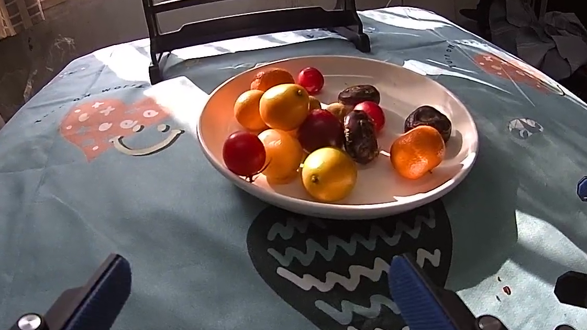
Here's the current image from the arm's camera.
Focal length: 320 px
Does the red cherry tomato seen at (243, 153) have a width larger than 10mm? Yes
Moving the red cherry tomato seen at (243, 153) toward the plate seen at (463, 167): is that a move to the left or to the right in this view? Right
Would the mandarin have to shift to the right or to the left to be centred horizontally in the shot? Left
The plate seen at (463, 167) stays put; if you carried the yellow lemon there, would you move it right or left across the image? Right
